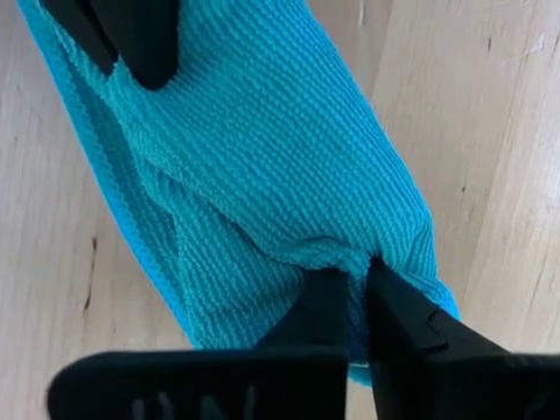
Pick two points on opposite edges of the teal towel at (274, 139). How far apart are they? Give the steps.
Actual span ≈ 7.2 cm
Edge pixels: (115, 219), (362, 96)
Span in pixels = √((362 - 115)² + (219 - 96)²) = 276 px
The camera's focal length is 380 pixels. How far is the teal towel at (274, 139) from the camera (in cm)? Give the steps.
Distance = focal length · actual span / span in pixels = 380 · 7.2 / 276 = 9.9 cm
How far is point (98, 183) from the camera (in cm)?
9.4
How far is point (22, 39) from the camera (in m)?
0.088
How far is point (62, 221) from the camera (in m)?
0.094
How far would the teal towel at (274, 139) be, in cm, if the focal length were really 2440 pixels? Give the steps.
Distance = focal length · actual span / span in pixels = 2440 · 7.2 / 276 = 63.7 cm
